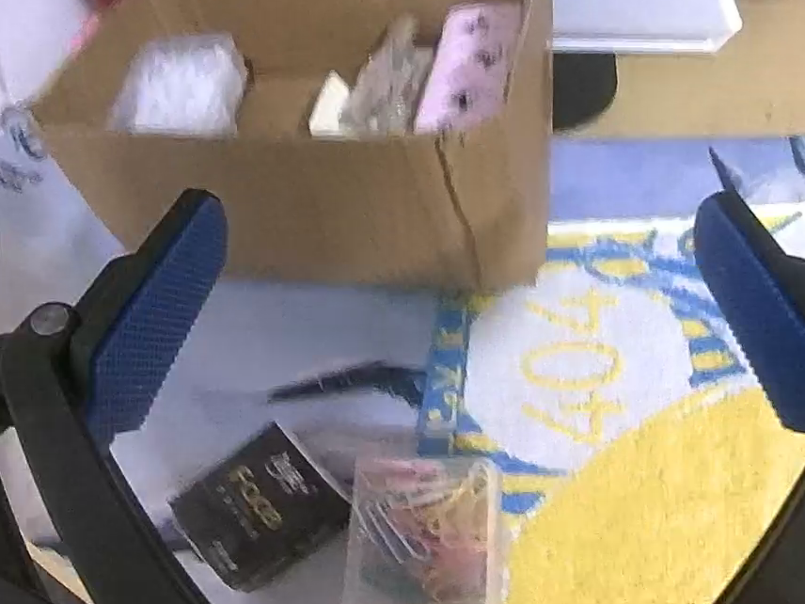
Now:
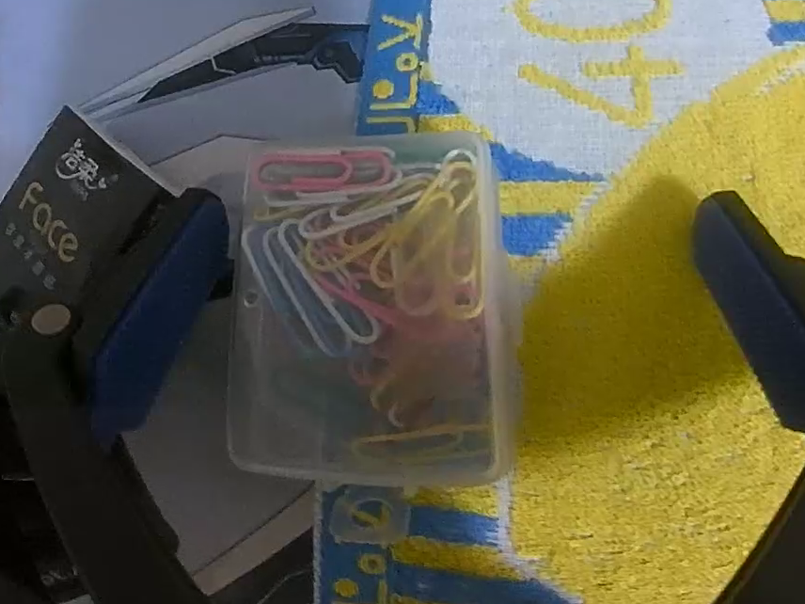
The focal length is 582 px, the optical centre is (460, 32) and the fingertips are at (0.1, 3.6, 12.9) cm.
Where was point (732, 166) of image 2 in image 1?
[648, 465]
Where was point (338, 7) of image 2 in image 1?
[405, 356]
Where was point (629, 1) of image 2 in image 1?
[596, 361]
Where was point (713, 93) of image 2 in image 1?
[643, 421]
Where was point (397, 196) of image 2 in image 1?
[443, 490]
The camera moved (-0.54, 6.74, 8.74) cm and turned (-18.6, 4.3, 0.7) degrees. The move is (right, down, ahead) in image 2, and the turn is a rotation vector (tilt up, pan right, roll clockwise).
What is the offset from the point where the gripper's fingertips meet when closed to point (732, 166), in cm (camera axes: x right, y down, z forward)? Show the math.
Same point in image 1: (648, 465)
Lens distortion: too large to triangulate
Depth ≈ 12.0 cm
Right of the camera ≈ 6.2 cm
Down from the camera ≈ 3.0 cm
Offset = (right, down, depth) - fingertips = (6.2, 3.0, 12.0) - (0.1, 3.6, 12.9) = (6.1, -0.6, -0.9) cm
Between the fingers? no
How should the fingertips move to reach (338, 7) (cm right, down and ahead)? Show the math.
Same point in image 1: (405, 356)
Lens distortion: too large to triangulate
Depth ≈ 16.1 cm
Right of the camera = (x - centre x) × depth / focal length = (338 - 460) × 16.1 / 582 = -3.4 cm
Down from the camera = (y - centre y) × depth / focal length = (7 - 32) × 16.1 / 582 = -0.7 cm
Offset = (right, down, depth) - fingertips = (-3.4, -0.7, 16.1) - (0.1, 3.6, 12.9) = (-3.5, -4.3, 3.2) cm
Between the fingers? no
